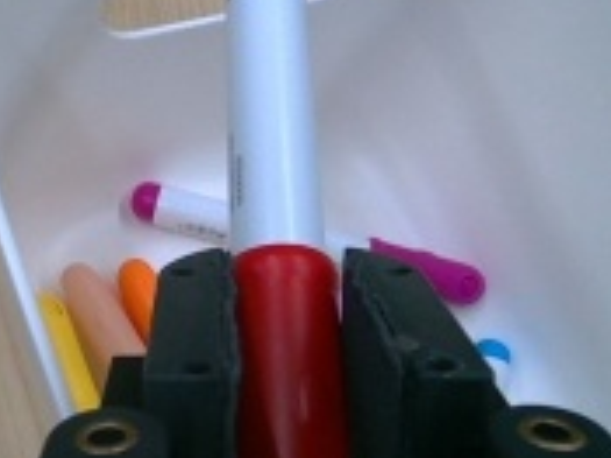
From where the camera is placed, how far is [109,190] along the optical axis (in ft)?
0.895

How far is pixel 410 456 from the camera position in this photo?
0.078m

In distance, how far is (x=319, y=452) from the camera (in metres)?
0.093

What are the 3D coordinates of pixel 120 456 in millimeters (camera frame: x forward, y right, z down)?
(67, -17, 21)

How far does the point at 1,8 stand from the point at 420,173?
17.8 centimetres

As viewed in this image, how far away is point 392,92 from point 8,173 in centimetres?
14.6

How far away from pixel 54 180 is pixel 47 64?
5.3 cm

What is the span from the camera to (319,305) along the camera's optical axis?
0.105 metres

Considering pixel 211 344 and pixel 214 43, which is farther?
pixel 214 43

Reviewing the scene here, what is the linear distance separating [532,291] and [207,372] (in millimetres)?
225

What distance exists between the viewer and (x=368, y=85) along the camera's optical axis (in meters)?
0.294

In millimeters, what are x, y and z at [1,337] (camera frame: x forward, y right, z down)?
(251, -105, 37)

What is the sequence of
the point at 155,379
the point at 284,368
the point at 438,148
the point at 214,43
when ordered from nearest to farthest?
the point at 155,379, the point at 284,368, the point at 214,43, the point at 438,148

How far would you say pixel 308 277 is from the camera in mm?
107

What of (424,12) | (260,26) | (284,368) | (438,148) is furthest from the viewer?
(438,148)

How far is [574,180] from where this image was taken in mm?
254

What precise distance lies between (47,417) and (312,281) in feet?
0.561

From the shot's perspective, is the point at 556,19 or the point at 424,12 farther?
the point at 424,12

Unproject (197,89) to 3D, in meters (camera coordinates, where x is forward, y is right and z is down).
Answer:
(0.255, -0.037, -0.047)

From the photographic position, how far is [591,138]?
0.245 meters

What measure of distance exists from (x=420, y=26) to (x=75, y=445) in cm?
23.0

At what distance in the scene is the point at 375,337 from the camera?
0.087 m

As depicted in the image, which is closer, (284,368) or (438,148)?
(284,368)
